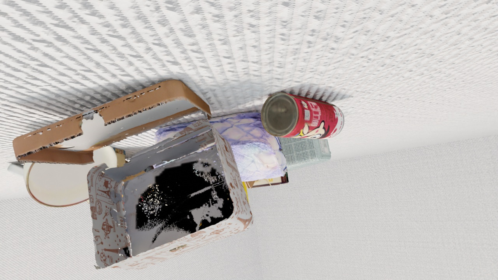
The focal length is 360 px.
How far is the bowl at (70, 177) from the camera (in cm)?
48.1
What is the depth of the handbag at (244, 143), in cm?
56.2
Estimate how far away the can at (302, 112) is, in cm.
47.0
